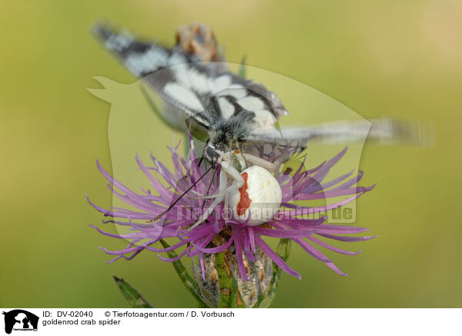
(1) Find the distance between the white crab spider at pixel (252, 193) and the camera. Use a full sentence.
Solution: Relative to the camera, the white crab spider at pixel (252, 193) sits at a depth of 8.7 centimeters.
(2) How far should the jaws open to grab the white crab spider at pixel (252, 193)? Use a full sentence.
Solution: The breadth of the white crab spider at pixel (252, 193) is about 1.4 centimeters.
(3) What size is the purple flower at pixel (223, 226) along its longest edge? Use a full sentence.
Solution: Judging from the image, the purple flower at pixel (223, 226) is about 3.6 centimeters long.
